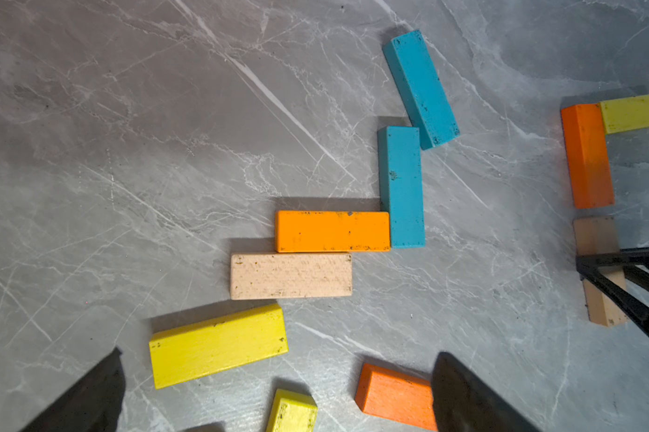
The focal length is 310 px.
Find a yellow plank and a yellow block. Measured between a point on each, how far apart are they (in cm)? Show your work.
Yellow plank: at (292, 421), depth ≈ 21.3 cm
Yellow block: at (195, 351), depth ≈ 20.4 cm
Gap across the image ≈ 8.0 cm
Depth gap = 21.3 - 20.4 = 0.9 cm
Straight-line distance = √(gap across the image² + depth gap²) = √(8.0² + 0.9²) = 8.1 cm
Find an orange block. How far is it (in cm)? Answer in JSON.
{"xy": [581, 117], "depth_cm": 28.5}
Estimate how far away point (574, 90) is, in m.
0.303
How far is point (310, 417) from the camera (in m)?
0.215
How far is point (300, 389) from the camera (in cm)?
23.0
